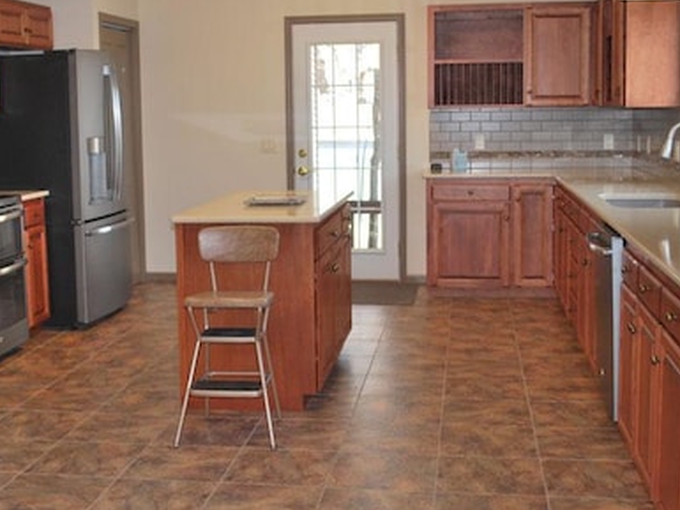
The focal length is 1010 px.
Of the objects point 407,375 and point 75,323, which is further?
point 75,323

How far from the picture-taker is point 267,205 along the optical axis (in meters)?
5.05

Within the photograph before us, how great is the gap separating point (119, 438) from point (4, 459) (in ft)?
1.64

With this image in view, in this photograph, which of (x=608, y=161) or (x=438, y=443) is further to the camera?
(x=608, y=161)

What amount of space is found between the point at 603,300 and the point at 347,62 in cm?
397

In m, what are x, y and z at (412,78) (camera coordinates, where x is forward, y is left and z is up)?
(7.86, -0.57, 1.38)

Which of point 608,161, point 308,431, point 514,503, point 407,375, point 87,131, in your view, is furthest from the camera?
point 608,161

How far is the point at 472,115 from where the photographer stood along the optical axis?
25.9ft

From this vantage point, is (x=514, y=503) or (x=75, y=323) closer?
(x=514, y=503)

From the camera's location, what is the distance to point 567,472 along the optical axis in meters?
3.96

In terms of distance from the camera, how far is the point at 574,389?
5.10 meters

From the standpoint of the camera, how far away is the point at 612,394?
4396 millimetres

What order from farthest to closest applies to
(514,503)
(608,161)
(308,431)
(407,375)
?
(608,161), (407,375), (308,431), (514,503)

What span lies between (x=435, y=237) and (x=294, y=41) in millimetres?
1962

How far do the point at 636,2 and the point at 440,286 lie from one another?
99.3 inches

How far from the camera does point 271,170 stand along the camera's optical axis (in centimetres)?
809

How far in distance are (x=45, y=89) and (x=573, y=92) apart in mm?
3794

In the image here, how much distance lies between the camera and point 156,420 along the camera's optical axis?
4.65 m

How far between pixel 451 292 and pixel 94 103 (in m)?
2.96

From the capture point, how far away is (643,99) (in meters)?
6.11

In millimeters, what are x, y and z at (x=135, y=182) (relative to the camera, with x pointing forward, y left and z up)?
(8096, 1666, 588)

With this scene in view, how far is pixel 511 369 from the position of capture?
18.0 ft

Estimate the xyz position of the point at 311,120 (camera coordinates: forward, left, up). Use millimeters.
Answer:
(8024, 227, 1077)
